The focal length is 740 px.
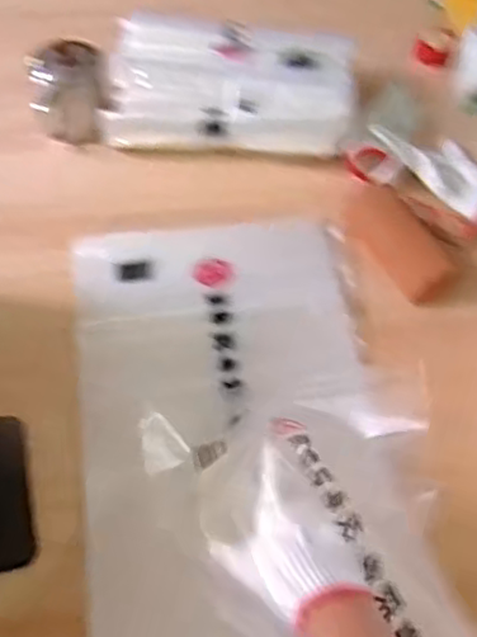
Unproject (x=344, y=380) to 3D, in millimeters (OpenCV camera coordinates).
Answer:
(103, 60, 718)

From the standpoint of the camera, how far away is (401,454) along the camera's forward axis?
0.631 m

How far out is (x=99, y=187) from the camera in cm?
93.2

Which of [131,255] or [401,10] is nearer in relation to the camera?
[131,255]

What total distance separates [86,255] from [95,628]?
41.1 centimetres

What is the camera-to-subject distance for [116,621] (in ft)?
1.960

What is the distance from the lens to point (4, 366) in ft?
2.425

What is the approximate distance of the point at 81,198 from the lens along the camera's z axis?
0.928 meters

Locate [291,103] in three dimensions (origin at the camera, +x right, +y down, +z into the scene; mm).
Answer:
(64, -259, 912)

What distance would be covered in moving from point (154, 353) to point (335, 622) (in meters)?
0.379

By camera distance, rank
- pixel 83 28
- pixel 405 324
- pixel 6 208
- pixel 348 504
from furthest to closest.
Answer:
1. pixel 83 28
2. pixel 6 208
3. pixel 405 324
4. pixel 348 504

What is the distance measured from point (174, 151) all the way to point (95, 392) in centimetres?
34.0

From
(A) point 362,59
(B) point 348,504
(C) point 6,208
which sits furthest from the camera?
(A) point 362,59

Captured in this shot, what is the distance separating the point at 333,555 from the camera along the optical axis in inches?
19.53

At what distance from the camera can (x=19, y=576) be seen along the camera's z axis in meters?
0.627

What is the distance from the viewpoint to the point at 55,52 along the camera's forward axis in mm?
934

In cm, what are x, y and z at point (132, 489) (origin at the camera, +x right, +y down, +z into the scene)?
(-9.6, 15.5, 66.7)

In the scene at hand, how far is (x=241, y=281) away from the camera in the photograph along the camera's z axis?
2.689ft

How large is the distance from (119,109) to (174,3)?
1.134 feet

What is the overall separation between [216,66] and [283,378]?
42.2cm

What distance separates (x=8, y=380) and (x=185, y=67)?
0.447 meters

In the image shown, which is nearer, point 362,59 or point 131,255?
point 131,255

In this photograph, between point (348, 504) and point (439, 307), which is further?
point (439, 307)
